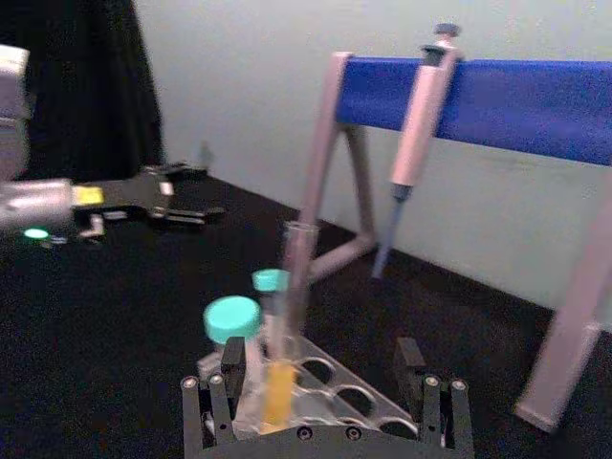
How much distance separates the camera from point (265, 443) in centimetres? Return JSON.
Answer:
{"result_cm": 10.0}
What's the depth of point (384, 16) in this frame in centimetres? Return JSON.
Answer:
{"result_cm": 46.4}
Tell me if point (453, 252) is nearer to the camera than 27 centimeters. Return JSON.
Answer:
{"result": false}
